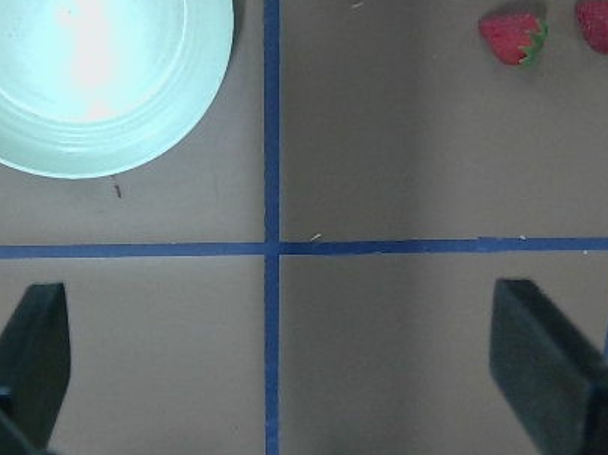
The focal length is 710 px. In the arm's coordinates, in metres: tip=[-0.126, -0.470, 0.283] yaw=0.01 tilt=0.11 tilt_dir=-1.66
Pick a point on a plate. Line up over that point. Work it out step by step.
Plate: pixel (59, 0)
Going straight down, the gripper lands at: (261, 41)
Gap right in the image ~ -0.119 m
Gap up in the image ~ 0.027 m
Image right, in the arm's axes = (cos(yaw), sin(yaw)) = (cos(0.01), sin(0.01)) = (1.000, 0.010)
Image up, in the arm's axes = (-sin(yaw), cos(yaw)) = (-0.010, 1.000)
Move = gap right * image right + gap up * image up = -0.119 * (1.000, 0.010) + 0.027 * (-0.010, 1.000) = (-0.119, 0.026) m
Target = tip + move = (-0.126, -0.470) + (-0.119, 0.026) = (-0.245, -0.444) m
Distance to move = sqrt((-0.119)**2 + 0.026**2) = 0.122 m
Lined up before the move (within 0.02 m)? 0.122 >= 0.02, so no
